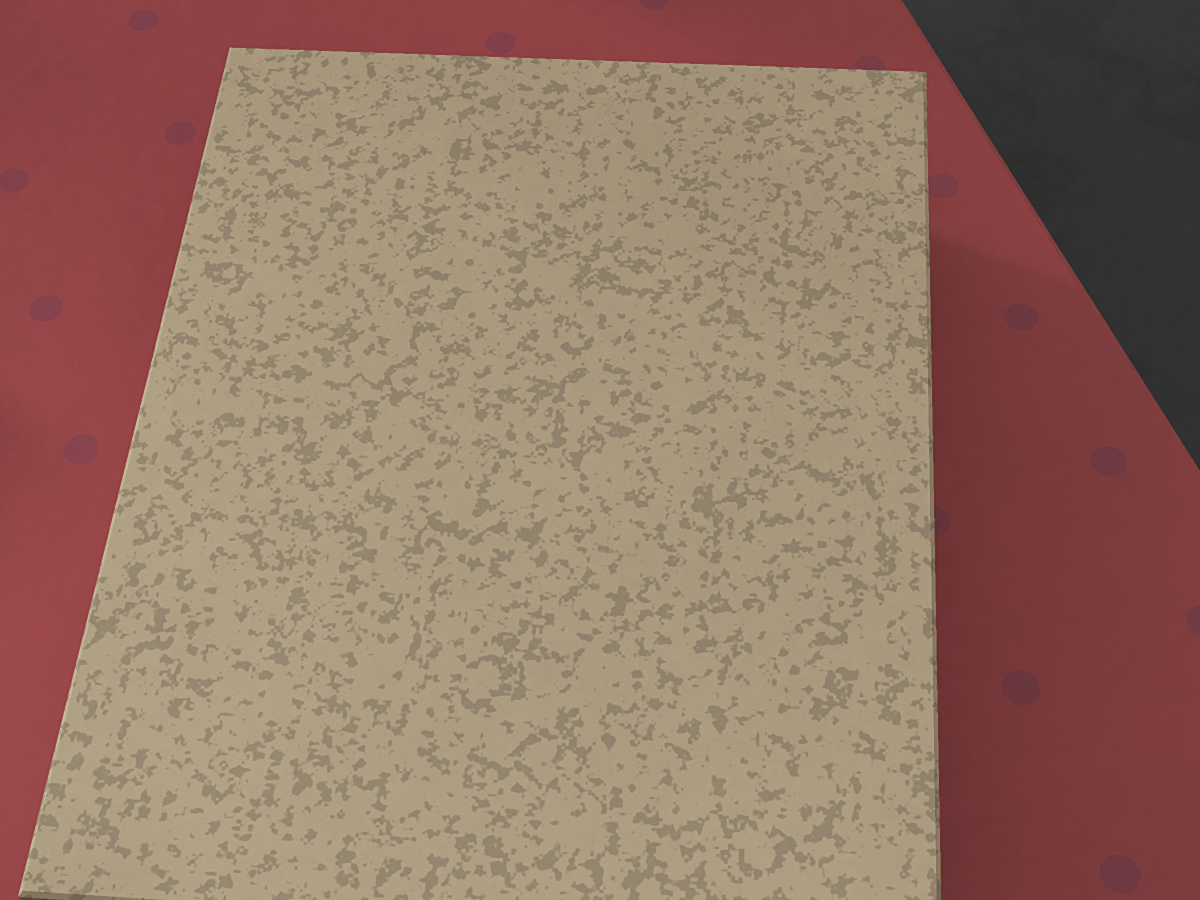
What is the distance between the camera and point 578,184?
0.385 meters

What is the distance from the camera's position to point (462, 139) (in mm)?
393

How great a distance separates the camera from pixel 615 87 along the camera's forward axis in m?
0.399

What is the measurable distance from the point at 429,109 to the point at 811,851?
0.176 meters

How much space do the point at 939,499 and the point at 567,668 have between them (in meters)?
0.110

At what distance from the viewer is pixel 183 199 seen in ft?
1.483

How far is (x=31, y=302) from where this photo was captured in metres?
0.437

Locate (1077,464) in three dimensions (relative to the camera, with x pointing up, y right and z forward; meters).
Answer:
(-0.003, 0.100, 0.405)

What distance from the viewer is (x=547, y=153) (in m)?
0.390

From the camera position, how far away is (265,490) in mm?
349

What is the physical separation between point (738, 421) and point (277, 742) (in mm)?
101

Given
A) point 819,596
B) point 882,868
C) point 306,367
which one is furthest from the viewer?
point 306,367

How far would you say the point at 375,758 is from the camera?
0.319 meters

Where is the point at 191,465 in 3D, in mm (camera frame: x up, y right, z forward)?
(-3, -75, 352)

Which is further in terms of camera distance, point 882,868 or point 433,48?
point 433,48

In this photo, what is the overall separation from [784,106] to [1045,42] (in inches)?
37.89

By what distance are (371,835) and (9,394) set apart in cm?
16.3

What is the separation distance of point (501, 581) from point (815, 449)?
2.45 inches

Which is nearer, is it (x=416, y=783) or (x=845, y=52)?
(x=416, y=783)

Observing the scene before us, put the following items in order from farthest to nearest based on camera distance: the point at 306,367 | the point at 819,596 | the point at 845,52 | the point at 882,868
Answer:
the point at 845,52 → the point at 306,367 → the point at 819,596 → the point at 882,868

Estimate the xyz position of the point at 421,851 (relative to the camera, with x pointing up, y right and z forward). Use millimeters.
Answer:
(-65, -29, 310)

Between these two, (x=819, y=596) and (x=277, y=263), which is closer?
(x=819, y=596)

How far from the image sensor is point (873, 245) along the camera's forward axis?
0.375 metres
